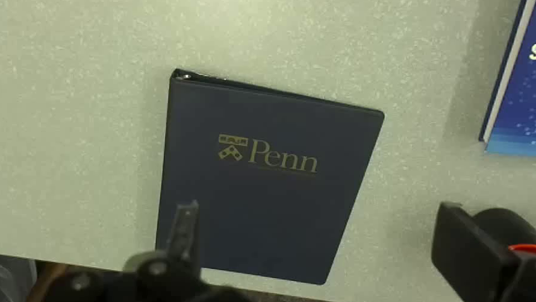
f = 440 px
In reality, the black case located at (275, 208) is 26.1 cm wide.
